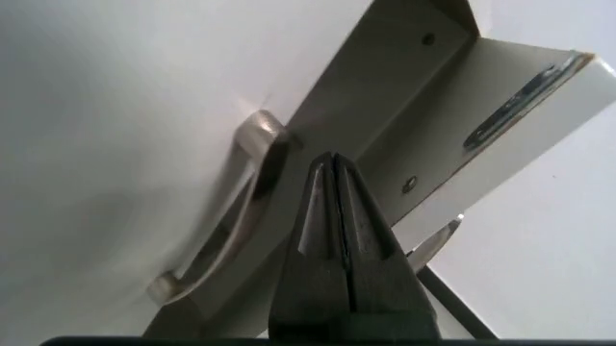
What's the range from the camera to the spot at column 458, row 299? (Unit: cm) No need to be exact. About 136 centimetres.
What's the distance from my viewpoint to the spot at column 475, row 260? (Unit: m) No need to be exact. About 1.29 metres.
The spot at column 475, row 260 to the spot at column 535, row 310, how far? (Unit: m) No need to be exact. About 0.27 metres.
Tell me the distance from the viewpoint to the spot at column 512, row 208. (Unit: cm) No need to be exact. About 117 centimetres.
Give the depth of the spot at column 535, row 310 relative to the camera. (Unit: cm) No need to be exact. About 120 centimetres.
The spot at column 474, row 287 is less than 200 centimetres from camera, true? Yep.
